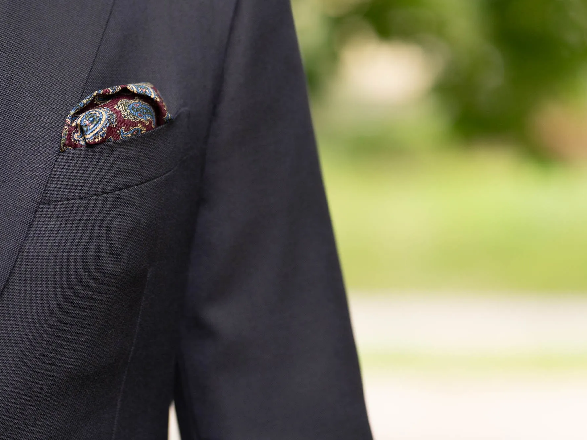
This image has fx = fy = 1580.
The span of the breast pocket @ 118,162 along its longest direction is 11cm.
The distance between the camera and the breast pocket @ 118,162 comes out to 107cm.
